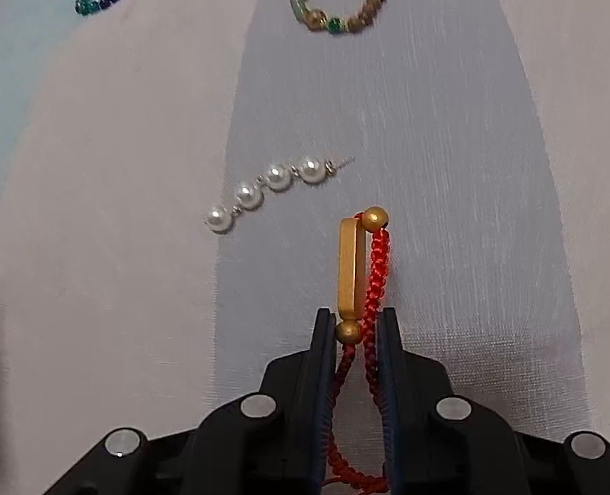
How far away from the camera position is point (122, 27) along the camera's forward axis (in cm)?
26.2

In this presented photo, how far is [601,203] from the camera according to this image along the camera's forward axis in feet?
0.533

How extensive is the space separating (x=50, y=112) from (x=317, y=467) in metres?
0.270

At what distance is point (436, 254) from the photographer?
0.556 feet

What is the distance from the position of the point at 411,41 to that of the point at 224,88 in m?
0.103

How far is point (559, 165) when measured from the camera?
0.565 ft

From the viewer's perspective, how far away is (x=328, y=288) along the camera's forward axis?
0.172 m

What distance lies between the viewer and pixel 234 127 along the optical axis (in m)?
0.207

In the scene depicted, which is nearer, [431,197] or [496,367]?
[496,367]

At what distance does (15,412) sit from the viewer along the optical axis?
175 mm

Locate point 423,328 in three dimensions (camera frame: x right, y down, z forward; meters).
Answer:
(0.045, 0.031, 0.161)

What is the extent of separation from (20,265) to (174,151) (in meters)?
0.108

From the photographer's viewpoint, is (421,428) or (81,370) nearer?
(421,428)

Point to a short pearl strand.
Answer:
[271, 185]

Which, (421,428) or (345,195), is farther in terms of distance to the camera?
(345,195)

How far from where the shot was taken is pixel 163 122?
217mm

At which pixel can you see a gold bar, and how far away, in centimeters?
[353,272], 11.7 centimeters

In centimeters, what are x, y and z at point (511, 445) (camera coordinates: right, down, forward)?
(3.4, 3.5, 6.3)

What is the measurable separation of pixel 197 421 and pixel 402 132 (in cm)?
15.4
